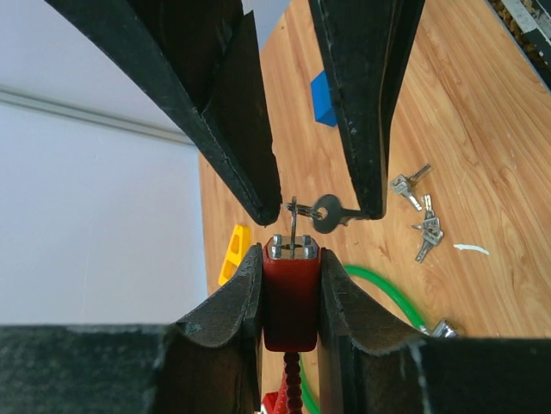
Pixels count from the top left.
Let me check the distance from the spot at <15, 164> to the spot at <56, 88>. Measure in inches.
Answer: Around 7.4 inches.
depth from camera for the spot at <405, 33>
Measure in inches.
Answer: Around 4.1 inches.
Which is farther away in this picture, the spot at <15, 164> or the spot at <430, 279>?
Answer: The spot at <15, 164>.
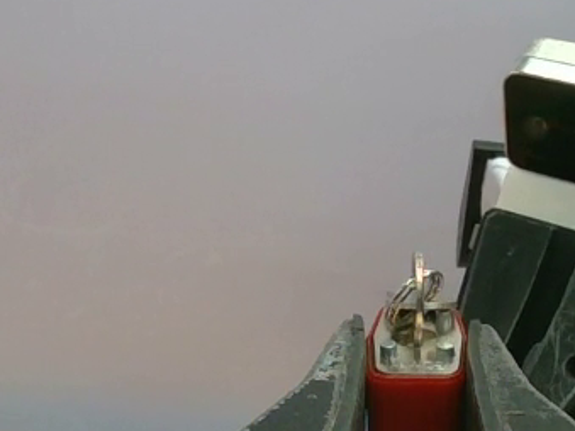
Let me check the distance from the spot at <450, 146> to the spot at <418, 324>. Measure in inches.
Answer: Around 25.6 inches.
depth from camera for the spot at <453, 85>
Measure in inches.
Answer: Around 29.2 inches.
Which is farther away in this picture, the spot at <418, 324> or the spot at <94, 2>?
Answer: The spot at <94, 2>.
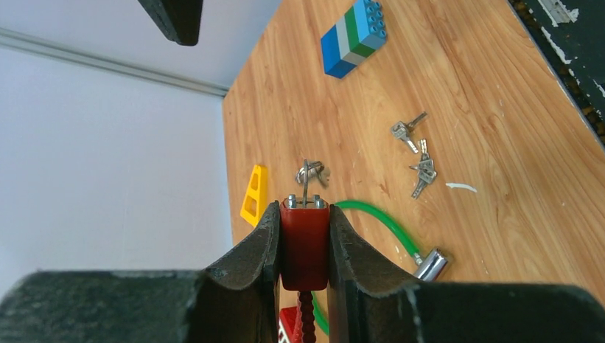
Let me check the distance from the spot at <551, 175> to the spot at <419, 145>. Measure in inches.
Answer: Around 5.2 inches.
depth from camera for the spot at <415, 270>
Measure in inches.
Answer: Around 12.7 inches.
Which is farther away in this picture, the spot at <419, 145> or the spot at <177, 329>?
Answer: The spot at <419, 145>.
